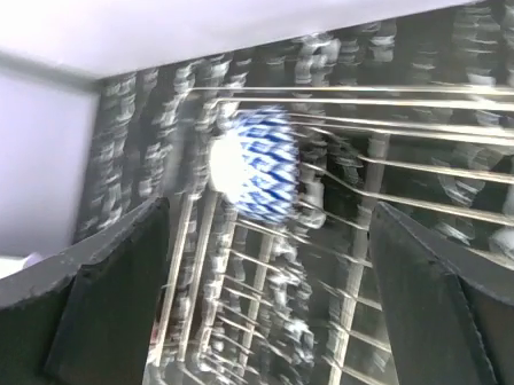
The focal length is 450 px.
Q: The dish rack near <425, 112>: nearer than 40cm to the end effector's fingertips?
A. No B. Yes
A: B
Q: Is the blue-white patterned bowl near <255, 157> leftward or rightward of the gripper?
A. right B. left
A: B
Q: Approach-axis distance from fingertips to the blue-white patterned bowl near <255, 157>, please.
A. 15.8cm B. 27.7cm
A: A
